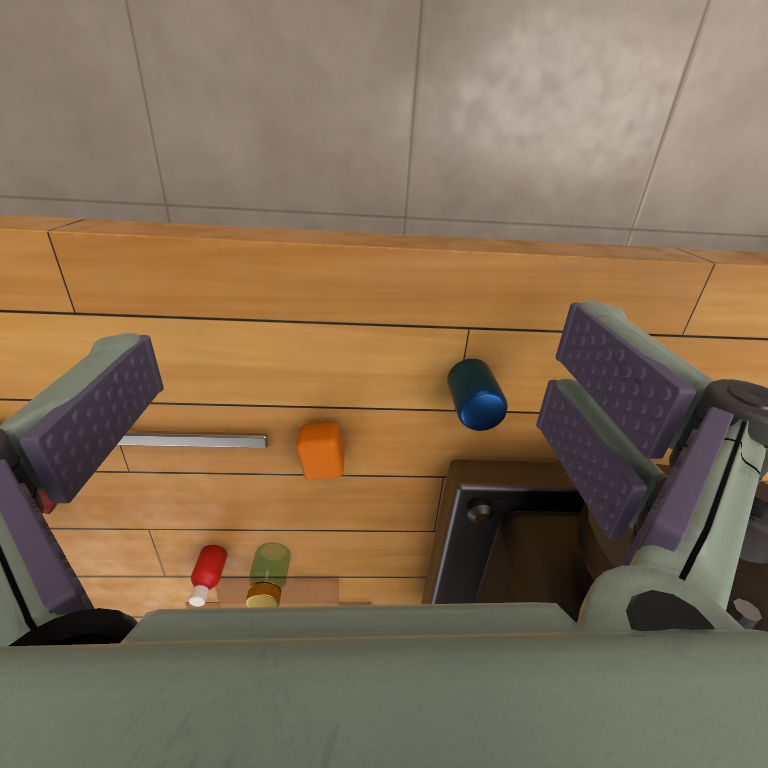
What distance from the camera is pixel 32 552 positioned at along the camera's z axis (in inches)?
2.37

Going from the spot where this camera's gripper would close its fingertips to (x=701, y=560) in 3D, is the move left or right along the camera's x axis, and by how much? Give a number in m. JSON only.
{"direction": "right", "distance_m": 0.046}

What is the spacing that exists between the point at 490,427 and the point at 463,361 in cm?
7.5

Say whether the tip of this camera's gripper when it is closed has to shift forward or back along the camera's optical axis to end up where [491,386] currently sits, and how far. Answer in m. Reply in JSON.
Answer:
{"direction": "forward", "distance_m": 0.262}

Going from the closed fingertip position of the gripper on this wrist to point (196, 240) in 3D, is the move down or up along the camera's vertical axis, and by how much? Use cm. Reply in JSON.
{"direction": "up", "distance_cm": 12.0}

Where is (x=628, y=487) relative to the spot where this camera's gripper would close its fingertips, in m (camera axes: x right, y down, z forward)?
(0.063, 0.030, -0.033)

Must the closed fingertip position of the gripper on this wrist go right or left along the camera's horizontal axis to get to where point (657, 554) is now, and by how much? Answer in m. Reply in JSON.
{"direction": "right", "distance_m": 0.042}

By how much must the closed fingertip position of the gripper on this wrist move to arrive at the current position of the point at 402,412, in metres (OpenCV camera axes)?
(0.028, 0.038, 0.342)

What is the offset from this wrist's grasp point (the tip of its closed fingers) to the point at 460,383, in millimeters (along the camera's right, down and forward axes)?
(82, 5, 281)

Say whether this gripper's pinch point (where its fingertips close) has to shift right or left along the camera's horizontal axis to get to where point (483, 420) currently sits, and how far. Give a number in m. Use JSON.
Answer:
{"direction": "right", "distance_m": 0.101}

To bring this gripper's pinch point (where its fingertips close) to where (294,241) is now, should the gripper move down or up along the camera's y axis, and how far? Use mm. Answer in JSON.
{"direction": "up", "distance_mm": 122}

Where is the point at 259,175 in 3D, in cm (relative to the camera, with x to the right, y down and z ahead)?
(-30.1, -50.5, 102.3)

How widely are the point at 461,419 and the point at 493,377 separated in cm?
5.6

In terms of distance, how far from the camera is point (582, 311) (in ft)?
0.381

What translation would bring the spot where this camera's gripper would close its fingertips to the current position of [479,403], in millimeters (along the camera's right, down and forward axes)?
(95, 24, 259)

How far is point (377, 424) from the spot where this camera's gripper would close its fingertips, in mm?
353

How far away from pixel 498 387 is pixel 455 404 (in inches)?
1.71

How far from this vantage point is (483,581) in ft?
1.684

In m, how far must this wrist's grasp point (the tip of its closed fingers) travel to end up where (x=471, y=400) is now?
0.273

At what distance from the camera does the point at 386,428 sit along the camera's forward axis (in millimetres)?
482
